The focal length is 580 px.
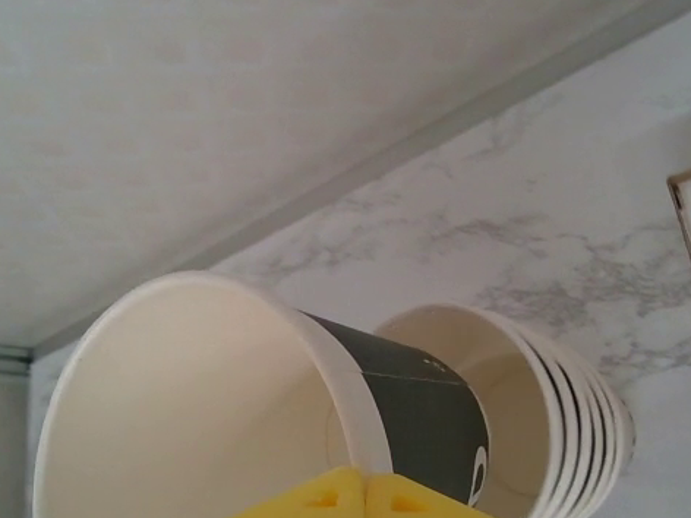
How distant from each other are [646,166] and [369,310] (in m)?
0.218

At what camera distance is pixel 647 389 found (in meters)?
0.324

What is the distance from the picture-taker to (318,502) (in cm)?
7.9

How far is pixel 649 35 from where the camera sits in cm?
37.6

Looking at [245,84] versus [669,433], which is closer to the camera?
[669,433]

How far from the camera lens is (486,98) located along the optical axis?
440mm

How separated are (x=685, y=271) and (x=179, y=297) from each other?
12.12 inches

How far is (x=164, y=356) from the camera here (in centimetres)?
14.0

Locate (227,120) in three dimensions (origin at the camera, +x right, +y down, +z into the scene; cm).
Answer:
(-8.6, -10.1, 42.9)

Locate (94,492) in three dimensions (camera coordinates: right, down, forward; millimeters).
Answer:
(-59, 55, 136)

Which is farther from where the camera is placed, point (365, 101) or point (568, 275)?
point (365, 101)

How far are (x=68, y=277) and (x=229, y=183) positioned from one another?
233 millimetres

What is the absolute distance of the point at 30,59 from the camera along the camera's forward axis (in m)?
0.346

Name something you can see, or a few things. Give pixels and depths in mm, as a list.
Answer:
- lidless dark-sleeved paper cup (230, 438): 160 mm

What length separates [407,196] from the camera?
0.458m

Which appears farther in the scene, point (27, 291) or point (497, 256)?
point (27, 291)

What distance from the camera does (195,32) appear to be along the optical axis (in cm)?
35.0

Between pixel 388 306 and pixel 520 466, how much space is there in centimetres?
26.6
